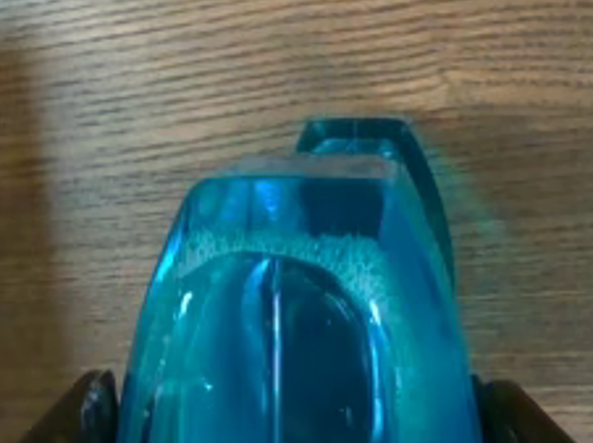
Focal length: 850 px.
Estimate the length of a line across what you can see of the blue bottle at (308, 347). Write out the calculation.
Real span ≈ 3.3 cm
Opposite edges: (135, 347), (463, 347)
Span in the image = 463 − 135 = 328 px
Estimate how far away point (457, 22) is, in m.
0.206
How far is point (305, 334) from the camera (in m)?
0.078
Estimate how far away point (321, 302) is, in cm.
8.0
